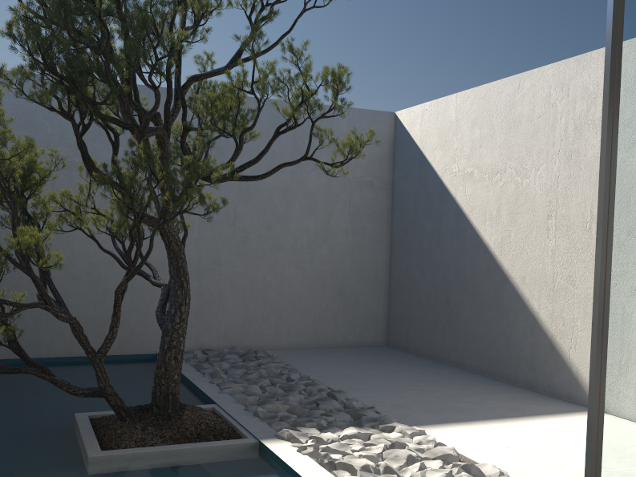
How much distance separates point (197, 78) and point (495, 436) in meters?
2.90

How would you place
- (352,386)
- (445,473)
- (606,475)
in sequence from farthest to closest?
(352,386) > (445,473) > (606,475)

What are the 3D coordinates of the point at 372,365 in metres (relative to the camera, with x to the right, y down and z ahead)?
(0.54, 1.27, 6.99)

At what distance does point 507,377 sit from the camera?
20.9 ft

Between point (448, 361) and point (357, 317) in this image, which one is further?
point (357, 317)

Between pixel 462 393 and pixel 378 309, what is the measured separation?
2.61 meters

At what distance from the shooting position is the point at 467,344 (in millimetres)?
6922

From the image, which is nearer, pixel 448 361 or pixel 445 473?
pixel 445 473

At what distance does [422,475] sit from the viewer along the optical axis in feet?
11.9

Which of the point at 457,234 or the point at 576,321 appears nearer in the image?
the point at 576,321

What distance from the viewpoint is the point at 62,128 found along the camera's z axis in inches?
275

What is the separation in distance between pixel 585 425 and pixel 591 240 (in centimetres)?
144

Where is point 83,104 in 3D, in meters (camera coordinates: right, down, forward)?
(-1.17, -0.67, 3.58)

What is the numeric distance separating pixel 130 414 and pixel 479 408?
2.57 metres

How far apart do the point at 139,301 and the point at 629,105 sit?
5.98m

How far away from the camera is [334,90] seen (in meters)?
3.89

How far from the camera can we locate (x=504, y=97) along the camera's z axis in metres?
6.55

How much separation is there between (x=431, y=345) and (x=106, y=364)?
11.0 ft

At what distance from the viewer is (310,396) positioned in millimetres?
5507

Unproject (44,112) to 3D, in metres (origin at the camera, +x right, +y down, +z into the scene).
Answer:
(-2.64, -1.21, 6.91)

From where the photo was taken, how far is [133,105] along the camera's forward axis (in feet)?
13.2

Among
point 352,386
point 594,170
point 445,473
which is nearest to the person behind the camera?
point 445,473

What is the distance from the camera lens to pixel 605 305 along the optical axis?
6.60 ft
